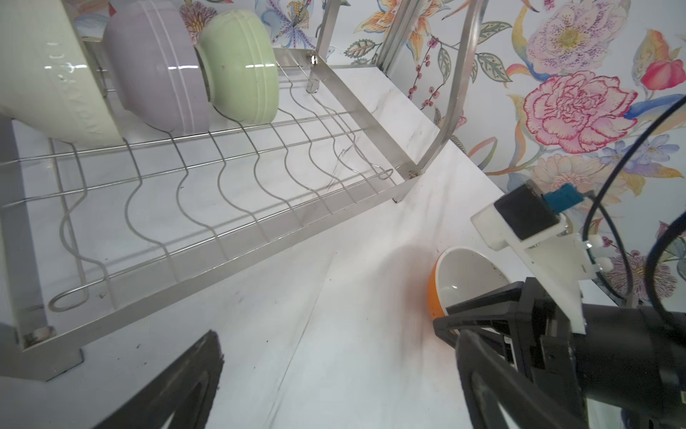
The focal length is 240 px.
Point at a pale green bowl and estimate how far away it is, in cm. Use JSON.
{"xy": [234, 45], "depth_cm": 23.9}
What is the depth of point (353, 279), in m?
0.286
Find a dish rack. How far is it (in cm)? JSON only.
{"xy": [132, 222], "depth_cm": 23.7}
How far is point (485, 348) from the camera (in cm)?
8.1
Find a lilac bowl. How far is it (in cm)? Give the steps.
Location: (151, 58)
Edge pixels: (113, 85), (197, 58)
Apparent size = √((197 - 113)² + (85 - 58)²) = 88 px
True size ≈ 7.6 cm
Distance = focal length · true size / apparent size = 240 · 7.6 / 88 = 20.7 cm
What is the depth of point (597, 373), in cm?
14.7
